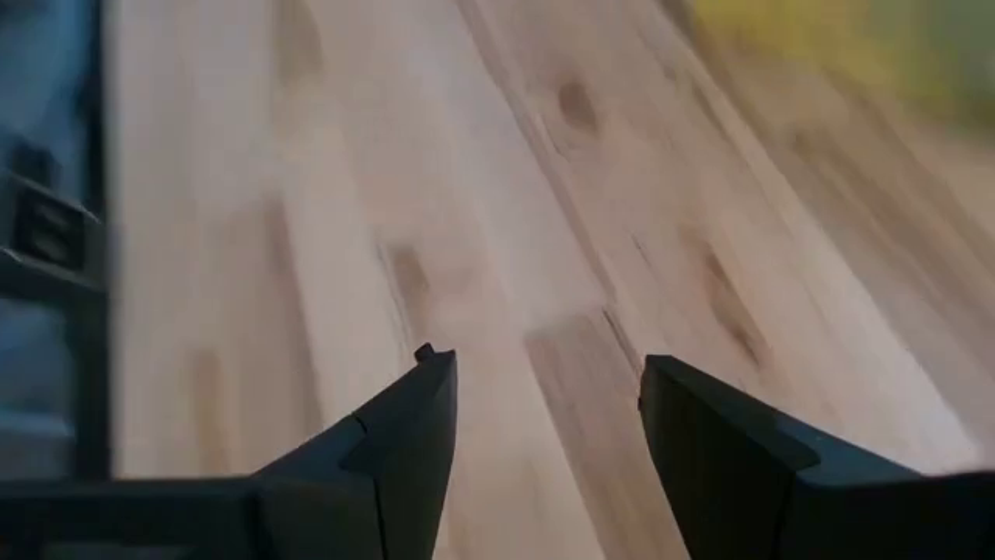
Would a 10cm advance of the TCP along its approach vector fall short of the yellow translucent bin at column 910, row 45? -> Yep
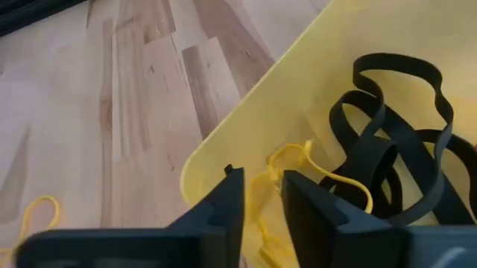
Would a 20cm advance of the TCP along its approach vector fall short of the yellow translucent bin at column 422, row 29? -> Nope
